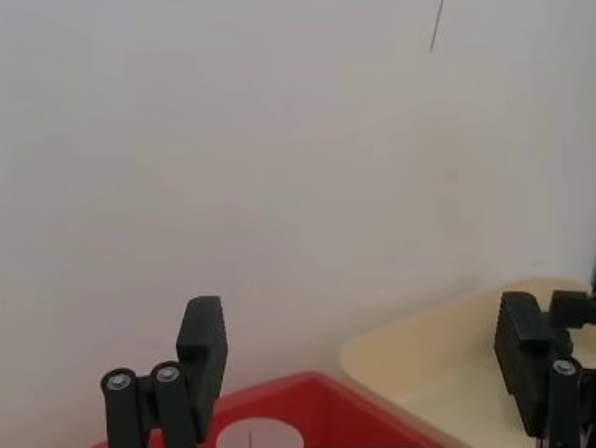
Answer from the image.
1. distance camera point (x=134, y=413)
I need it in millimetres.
148 mm.
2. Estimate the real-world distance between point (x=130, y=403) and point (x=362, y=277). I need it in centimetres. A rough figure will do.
44 cm.
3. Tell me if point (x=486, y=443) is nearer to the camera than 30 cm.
No.
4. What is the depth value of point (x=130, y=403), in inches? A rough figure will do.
6 in.
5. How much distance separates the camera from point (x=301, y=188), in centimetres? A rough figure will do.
50 cm.
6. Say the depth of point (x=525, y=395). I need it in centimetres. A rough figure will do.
16 cm.
